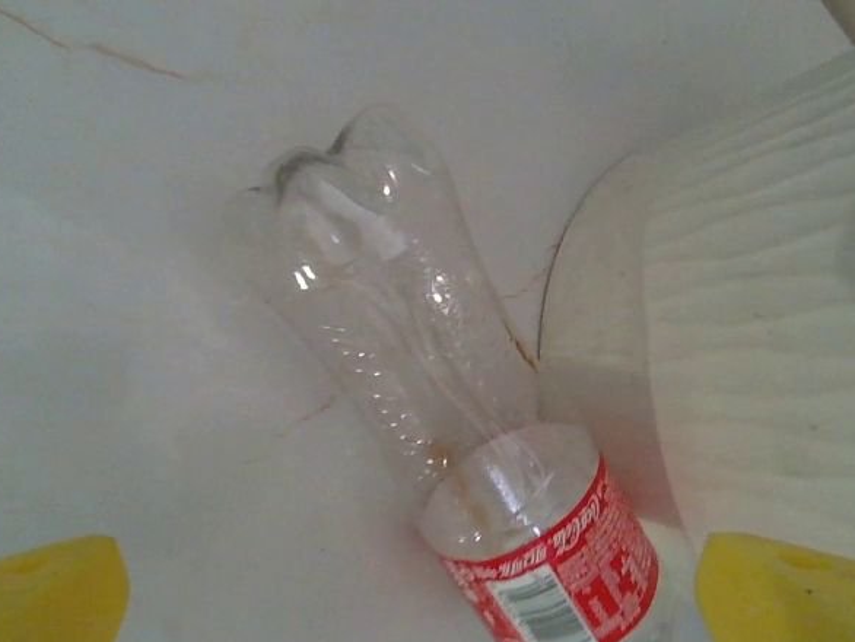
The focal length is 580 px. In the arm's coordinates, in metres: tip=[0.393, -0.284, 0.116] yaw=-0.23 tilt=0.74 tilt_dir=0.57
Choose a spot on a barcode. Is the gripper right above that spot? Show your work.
Barcode: pixel (534, 598)
Going straight down, the gripper lands at: (242, 482)
Gap right in the picture ≈ 0.066 m
Gap up in the picture ≈ -0.032 m
Picture right, in the arm's axes = (cos(yaw), sin(yaw)) = (cos(-0.23), sin(-0.23)) = (0.974, -0.228)
Picture up, in the arm's axes = (-sin(yaw), cos(yaw)) = (0.228, 0.974)
Move = gap right × picture right + gap up × picture up = 0.066 × (0.974, -0.228) + (-0.032) × (0.228, 0.974) = (0.057, -0.046) m
Target = tip + move = (0.393, -0.284) + (0.057, -0.046) = (0.450, -0.330) m
Length of the move = √(0.057² + (-0.046)²) = 0.073 m
Lined up (within 0.02 m)? 0.073 ≥ 0.02, so no
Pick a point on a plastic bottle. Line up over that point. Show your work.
Plastic bottle: pixel (365, 261)
Going straight down, the gripper lands at: (242, 482)
Gap right in the picture ≈ 0.015 m
Gap up in the picture ≈ 0.059 m
Picture right, in the arm's axes = (cos(yaw), sin(yaw)) = (cos(-0.23), sin(-0.23)) = (0.974, -0.228)
Picture up, in the arm's axes = (-sin(yaw), cos(yaw)) = (0.228, 0.974)
Move = gap right × picture right + gap up × picture up = 0.015 × (0.974, -0.228) + 0.059 × (0.228, 0.974) = (0.028, 0.054) m
Target = tip + move = (0.393, -0.284) + (0.028, 0.054) = (0.421, -0.230) m
Length of the move = √(0.028² + 0.054²) = 0.061 m
Lined up to begin with (within 0.02 m)? 0.061 ≥ 0.02, so no
